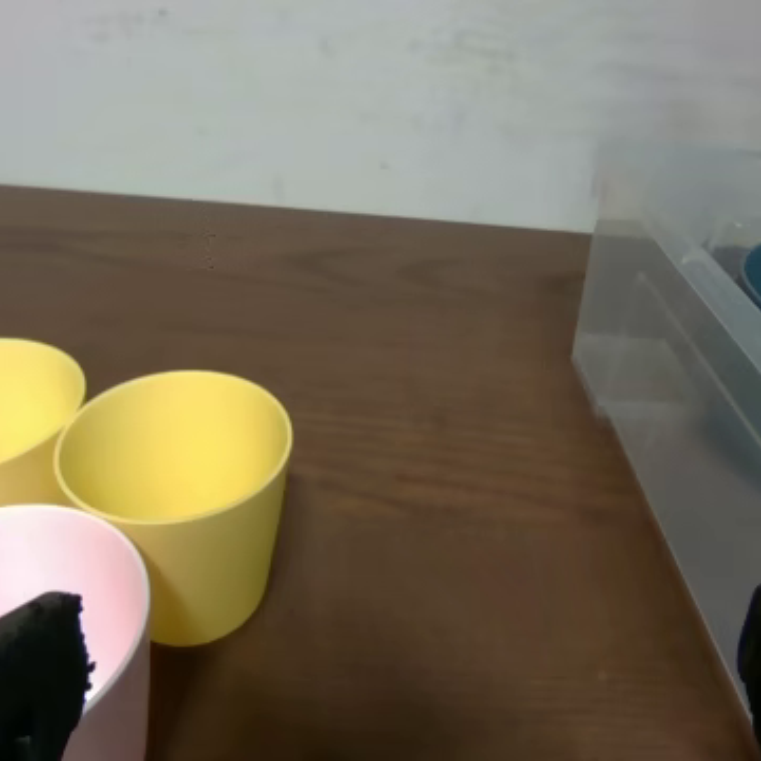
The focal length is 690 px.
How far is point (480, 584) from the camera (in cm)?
30.2
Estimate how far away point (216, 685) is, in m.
0.252
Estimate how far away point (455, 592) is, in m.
0.297
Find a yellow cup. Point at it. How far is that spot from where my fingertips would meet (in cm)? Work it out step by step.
Where the fingertips would meet: at (393, 625), depth ≈ 9.5 cm
Yellow cup: at (176, 444), depth ≈ 27.4 cm
Forward = object depth - fingertip depth = 27.4 - 9.5 = 17.9 cm
Right of the fingertips ≈ -8.9 cm
Down from the fingertips ≈ -0.9 cm
Distance = √(forward² + right² + down²) = √(17.9² + (-8.9)² + (-0.9)²) = 20.0 cm
